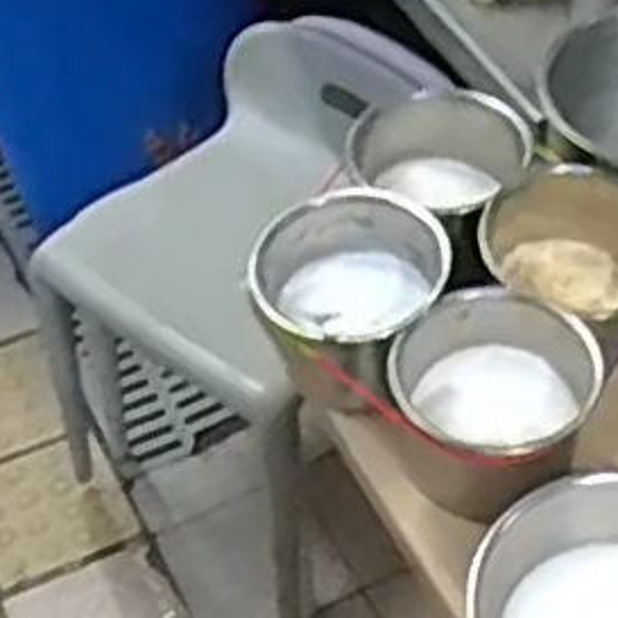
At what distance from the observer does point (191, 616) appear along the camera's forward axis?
1645 millimetres

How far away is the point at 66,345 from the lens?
164.5 centimetres

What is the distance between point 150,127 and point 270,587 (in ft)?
2.31

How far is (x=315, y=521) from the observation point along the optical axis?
1601mm

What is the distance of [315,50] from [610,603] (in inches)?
33.60

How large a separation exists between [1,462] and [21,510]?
9.4 centimetres

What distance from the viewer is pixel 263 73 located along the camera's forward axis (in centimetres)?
147.3

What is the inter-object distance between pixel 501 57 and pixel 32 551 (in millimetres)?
907

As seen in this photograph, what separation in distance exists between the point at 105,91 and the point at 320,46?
536 mm

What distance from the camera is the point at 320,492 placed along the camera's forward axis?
1.60m

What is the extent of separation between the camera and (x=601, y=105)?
37.30 inches

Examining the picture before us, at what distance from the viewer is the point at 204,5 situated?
1828mm

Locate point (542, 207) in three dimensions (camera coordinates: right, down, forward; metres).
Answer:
(0.148, -0.064, 0.874)

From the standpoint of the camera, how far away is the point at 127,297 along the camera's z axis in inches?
61.67

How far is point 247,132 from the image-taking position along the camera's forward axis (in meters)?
1.50

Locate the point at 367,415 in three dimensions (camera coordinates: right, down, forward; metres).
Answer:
(0.038, 0.069, 0.888)

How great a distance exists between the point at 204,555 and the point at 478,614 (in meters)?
0.97

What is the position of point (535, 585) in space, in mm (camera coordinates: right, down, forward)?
(124, 151, 739)
